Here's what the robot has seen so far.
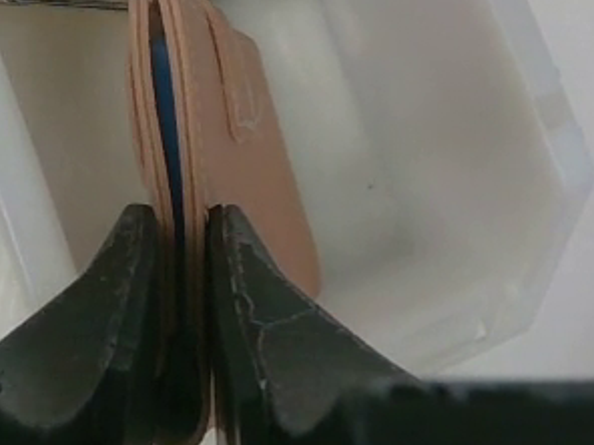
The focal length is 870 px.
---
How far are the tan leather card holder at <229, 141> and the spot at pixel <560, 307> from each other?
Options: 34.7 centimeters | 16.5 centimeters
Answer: 16.5 centimeters
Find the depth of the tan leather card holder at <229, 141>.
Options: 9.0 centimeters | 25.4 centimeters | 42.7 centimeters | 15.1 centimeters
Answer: 15.1 centimeters
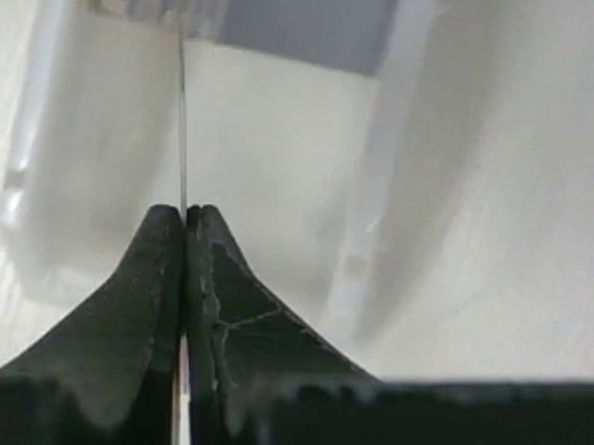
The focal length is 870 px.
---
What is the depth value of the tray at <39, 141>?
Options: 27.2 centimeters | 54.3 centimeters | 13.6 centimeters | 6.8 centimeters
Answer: 27.2 centimeters
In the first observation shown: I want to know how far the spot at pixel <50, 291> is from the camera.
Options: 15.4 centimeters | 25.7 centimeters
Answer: 15.4 centimeters
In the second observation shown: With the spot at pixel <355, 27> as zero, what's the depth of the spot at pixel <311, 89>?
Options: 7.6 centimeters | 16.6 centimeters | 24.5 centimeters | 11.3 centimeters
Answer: 7.6 centimeters
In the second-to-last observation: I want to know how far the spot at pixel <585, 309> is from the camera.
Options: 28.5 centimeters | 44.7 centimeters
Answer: 28.5 centimeters
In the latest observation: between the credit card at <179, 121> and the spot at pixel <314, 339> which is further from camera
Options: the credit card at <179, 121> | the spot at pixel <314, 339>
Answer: the credit card at <179, 121>
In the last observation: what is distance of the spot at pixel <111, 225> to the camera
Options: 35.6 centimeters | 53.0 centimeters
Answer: 35.6 centimeters
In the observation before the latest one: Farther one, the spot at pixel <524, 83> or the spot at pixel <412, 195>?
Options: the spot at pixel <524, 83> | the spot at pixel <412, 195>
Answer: the spot at pixel <412, 195>
